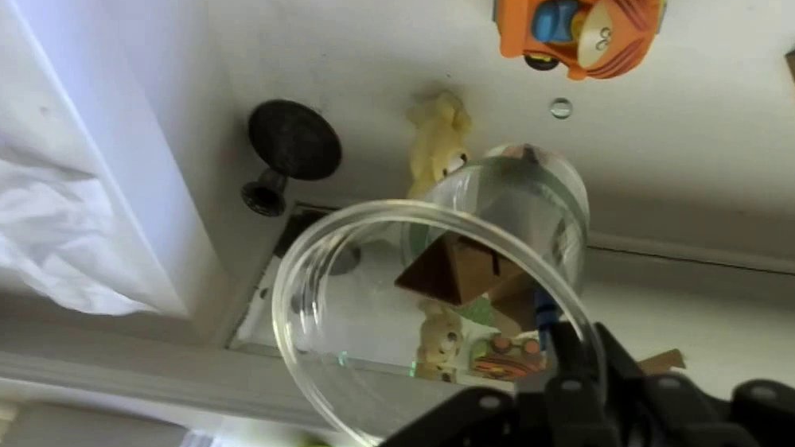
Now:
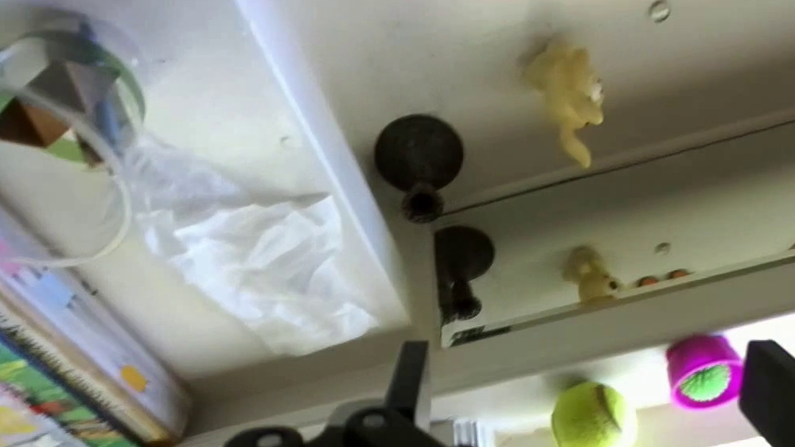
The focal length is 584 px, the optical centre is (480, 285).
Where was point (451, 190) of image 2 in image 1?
[318, 187]
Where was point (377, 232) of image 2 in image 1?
[169, 222]
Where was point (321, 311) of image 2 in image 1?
[74, 281]
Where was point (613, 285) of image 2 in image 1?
[451, 337]
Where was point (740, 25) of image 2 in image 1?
[629, 151]
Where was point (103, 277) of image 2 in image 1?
out of view
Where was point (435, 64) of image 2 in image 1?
[328, 64]
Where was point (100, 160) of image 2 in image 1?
out of view
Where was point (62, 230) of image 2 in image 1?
out of view
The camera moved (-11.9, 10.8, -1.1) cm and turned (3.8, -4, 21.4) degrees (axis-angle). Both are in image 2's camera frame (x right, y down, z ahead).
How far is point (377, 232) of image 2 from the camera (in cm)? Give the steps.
Match in image 1: (169, 222)
Lens distortion: small
Corrected for the turn = (169, 222) rotated by (-3.8, 4, -21.4) degrees = (224, 368)
Shift in x = 224 - 377 = -153 px
Pixels from centre = 224 - 480 = -256 px
Depth = (focal length * move right - pixels from centre * move ahead) / shift = (584 * (-11.9) - (-256) * (-1.1)) / (-153) = (-6949.6 - 281.6) / (-153) = -7231.2 / (-153) = 47.3 cm
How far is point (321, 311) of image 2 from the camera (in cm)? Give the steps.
Match in image 1: (74, 281)
Lens distortion: small
Corrected for the turn = (74, 281) rotated by (-3.8, 4, -21.4) degrees = (160, 454)
Shift in x = 160 - 321 = -161 px
Pixels from centre = 160 - 480 = -320 px
Depth = (focal length * move right - pixels from centre * move ahead) / shift = (584 * (-11.9) - (-320) * (-1.1)) / (-161) = (-6949.6 - 352) / (-161) = -7301.6 / (-161) = 45.4 cm
